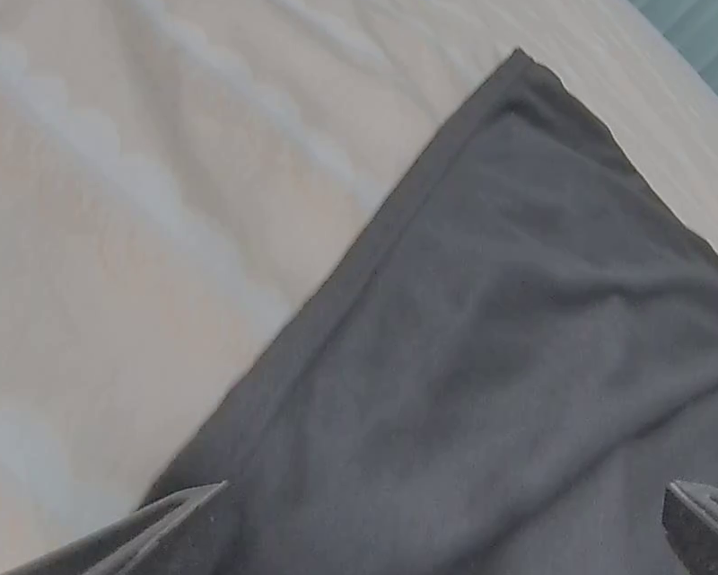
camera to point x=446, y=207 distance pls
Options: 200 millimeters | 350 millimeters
200 millimeters
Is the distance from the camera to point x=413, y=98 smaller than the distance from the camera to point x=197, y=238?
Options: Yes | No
No
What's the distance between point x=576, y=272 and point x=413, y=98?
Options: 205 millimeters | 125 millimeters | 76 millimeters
125 millimeters
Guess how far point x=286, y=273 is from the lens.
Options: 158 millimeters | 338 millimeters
158 millimeters
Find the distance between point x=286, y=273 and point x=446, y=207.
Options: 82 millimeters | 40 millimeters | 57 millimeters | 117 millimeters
82 millimeters
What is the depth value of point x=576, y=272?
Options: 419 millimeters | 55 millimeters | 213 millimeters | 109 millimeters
213 millimeters
